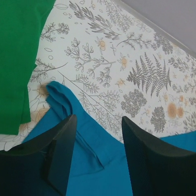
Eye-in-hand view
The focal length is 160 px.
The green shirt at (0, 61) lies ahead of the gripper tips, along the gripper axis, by 6.5 cm.
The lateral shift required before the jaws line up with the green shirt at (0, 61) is 11.0 cm to the left.
